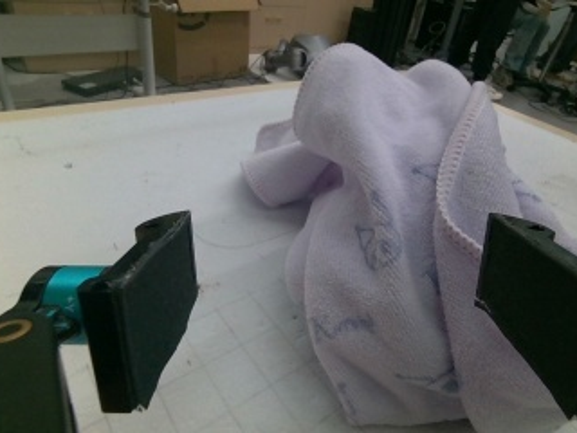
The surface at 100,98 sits 195.3cm from the camera.
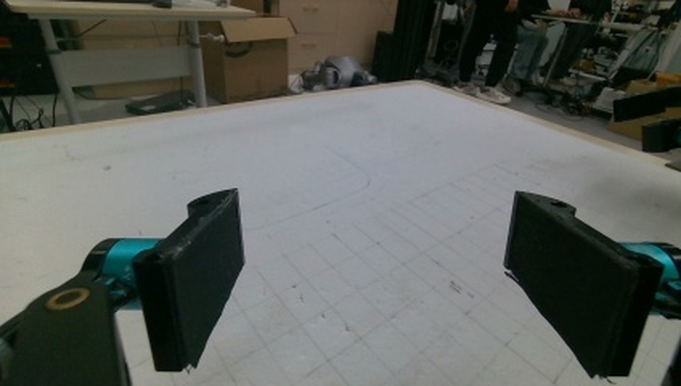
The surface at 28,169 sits 27.3cm from the camera.
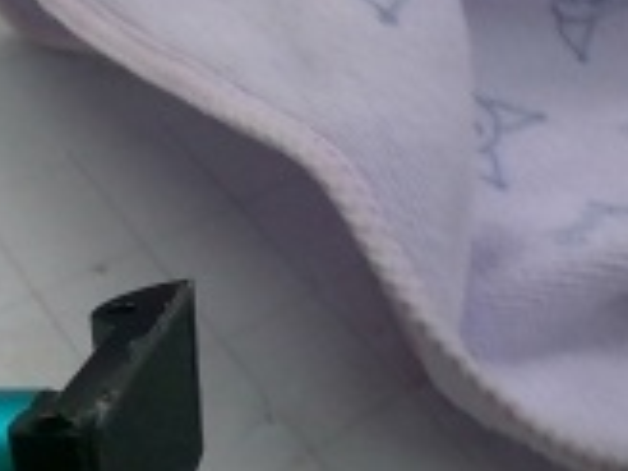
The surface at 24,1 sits 16.5cm from the camera.
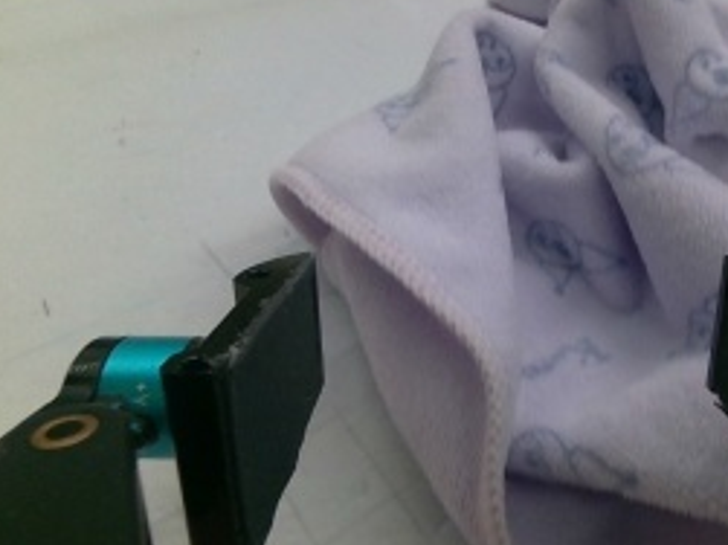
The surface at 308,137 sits 22.8cm from the camera.
